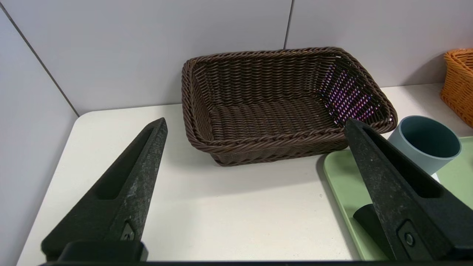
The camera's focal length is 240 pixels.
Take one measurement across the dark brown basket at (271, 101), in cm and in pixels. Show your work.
Actual size ≈ 29.8 cm
Edge pixels: (183, 113), (383, 93)
Size in pixels = √((383 - 183)² + (113 - 93)²) = 201 px
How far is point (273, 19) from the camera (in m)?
0.38
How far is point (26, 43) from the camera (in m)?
0.35
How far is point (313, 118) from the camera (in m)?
0.45
